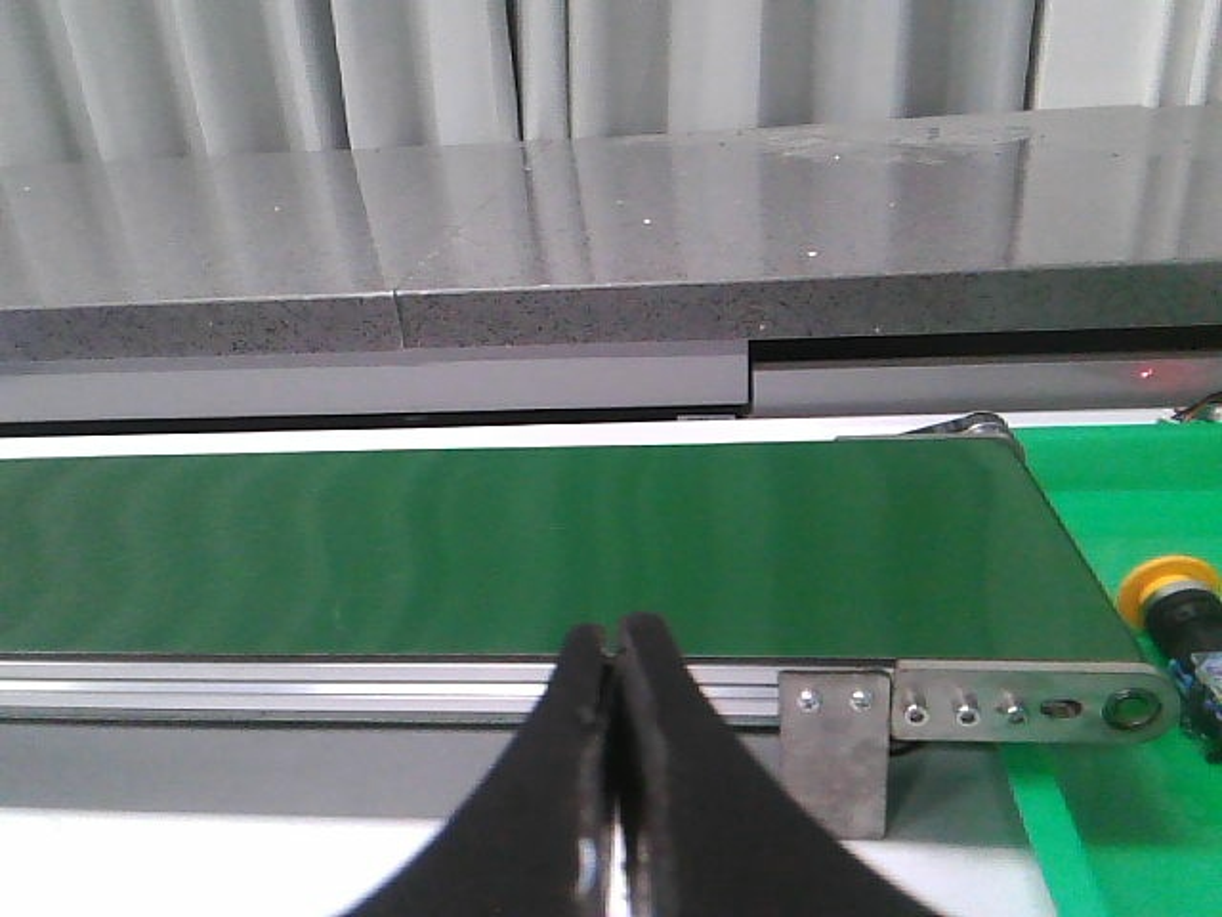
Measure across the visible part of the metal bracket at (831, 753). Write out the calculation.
Real size: about 3.3 cm
Edges: (781, 753), (888, 753)
Size in the image = 888 - 781 = 107 px
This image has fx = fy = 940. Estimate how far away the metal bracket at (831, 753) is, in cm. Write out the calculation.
Depth = focal length * real size / size in the image = 940 * 3.3 / 107 = 29.0 cm
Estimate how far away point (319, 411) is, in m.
0.657
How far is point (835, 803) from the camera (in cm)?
31.1
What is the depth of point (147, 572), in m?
0.368
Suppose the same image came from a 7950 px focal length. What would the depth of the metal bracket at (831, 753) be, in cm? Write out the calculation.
Depth = focal length * real size / size in the image = 7950 * 3.3 / 107 = 245.2 cm
